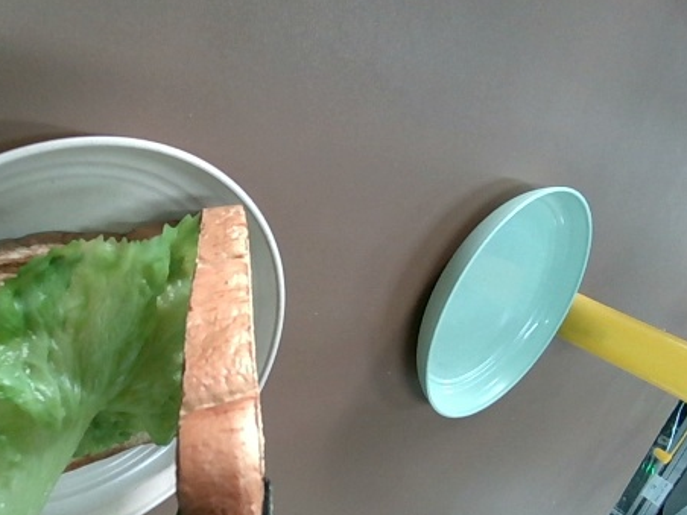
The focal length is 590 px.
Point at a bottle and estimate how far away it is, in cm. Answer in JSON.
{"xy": [646, 351], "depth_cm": 51.2}
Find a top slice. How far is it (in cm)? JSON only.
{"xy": [221, 389], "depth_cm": 13.8}
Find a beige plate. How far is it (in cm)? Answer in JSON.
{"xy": [76, 169], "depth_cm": 21.4}
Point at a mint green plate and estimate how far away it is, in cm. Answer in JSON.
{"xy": [502, 306], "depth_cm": 49.3}
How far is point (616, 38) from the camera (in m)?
0.422
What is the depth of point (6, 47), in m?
0.200
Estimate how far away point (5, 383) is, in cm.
20.8
